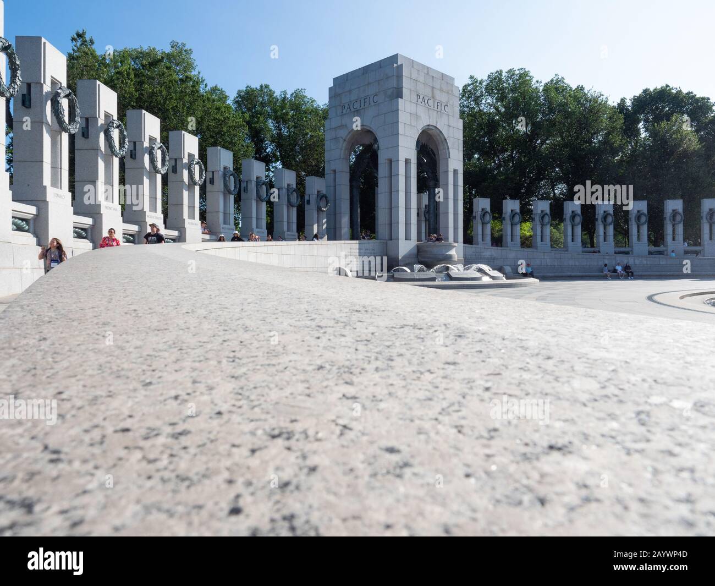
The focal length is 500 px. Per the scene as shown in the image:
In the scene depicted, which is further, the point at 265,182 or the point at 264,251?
the point at 265,182

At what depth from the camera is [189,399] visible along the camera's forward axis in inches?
57.8

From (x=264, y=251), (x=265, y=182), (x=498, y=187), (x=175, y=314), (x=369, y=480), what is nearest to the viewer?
(x=369, y=480)

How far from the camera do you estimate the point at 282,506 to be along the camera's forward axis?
0.99 metres

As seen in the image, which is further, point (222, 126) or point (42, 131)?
point (222, 126)

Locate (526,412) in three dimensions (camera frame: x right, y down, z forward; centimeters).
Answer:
(48, 34, 140)

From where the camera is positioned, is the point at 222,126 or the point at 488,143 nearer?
the point at 222,126

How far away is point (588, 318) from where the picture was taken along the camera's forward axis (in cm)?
312

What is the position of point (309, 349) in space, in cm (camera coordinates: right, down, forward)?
(-20, 23, 203)

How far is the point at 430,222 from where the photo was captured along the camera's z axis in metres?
38.8

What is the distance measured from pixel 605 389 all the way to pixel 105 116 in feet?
62.9

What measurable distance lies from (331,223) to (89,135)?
16.2 metres

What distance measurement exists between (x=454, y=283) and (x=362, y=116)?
1467cm

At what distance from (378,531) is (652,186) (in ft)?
174

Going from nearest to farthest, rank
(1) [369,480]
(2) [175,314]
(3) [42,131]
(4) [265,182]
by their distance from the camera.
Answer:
(1) [369,480], (2) [175,314], (3) [42,131], (4) [265,182]

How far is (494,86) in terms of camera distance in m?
49.2

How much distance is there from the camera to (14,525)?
923 mm

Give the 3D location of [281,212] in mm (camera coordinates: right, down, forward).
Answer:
(-4306, -4540, 28109)

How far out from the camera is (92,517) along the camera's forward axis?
0.95 m

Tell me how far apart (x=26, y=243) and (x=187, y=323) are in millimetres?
12238

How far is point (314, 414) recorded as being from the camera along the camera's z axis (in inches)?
54.5

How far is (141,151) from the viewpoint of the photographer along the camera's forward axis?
18688 mm

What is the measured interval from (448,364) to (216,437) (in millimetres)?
924
